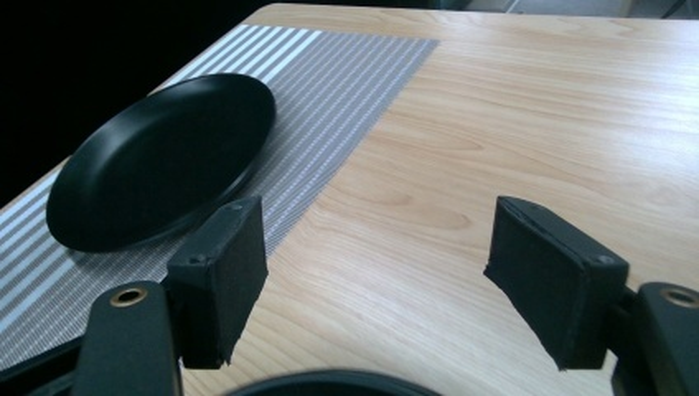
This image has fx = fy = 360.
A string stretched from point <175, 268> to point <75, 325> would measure 0.251 metres.
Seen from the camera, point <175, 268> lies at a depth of 0.067 metres.
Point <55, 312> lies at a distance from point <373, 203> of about 0.244 metres.
